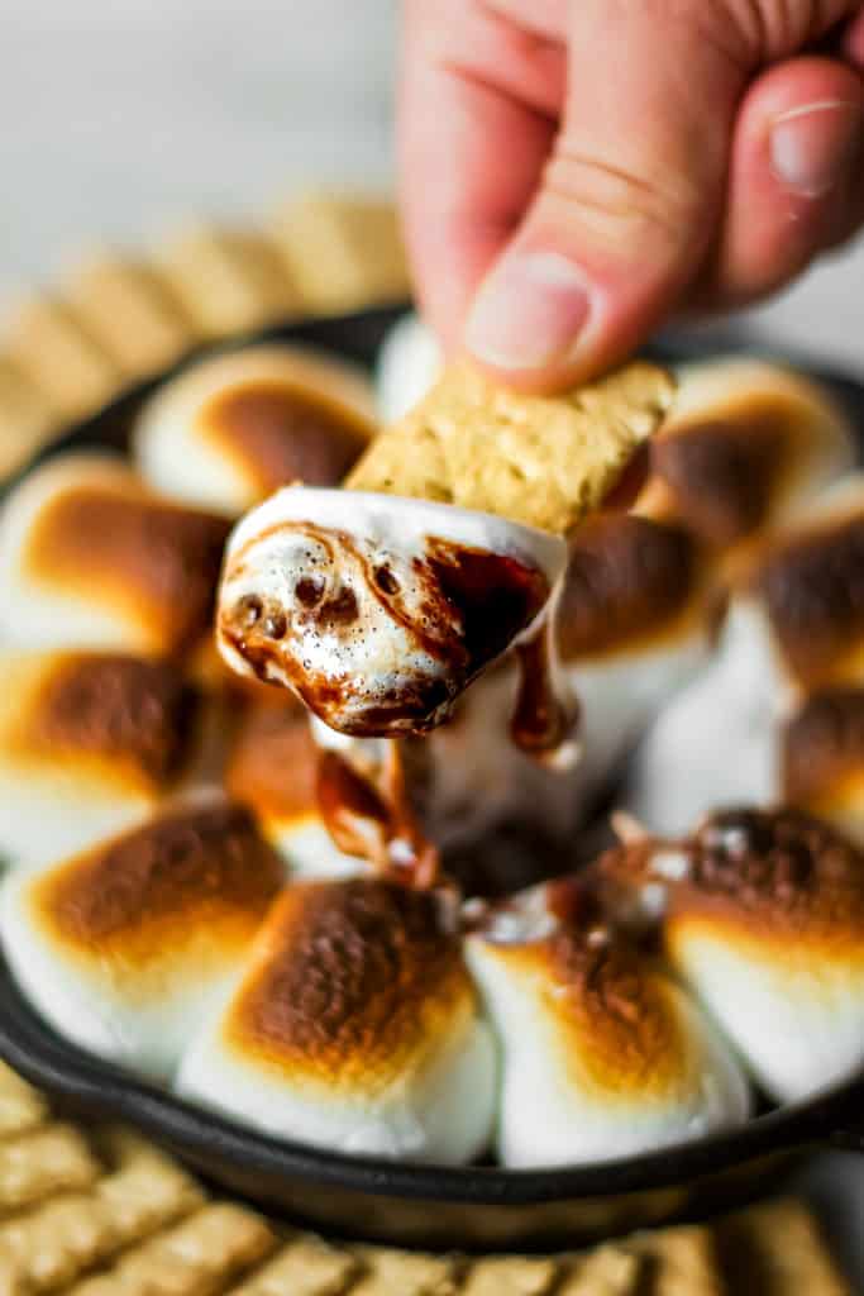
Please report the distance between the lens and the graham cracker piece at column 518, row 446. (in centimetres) Roughly 28.7 cm.
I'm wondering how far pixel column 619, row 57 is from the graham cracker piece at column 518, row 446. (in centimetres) I'd say 5.9 cm.
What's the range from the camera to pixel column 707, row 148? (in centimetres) Depth: 31.9 cm.
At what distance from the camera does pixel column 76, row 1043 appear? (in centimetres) I'd say 30.3 cm.
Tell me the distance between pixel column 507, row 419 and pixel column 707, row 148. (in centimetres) Estimated: 5.3 cm.
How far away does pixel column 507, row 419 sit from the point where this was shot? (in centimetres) The depth is 29.2 cm.
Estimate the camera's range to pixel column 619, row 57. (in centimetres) The depth is 31.3 cm.
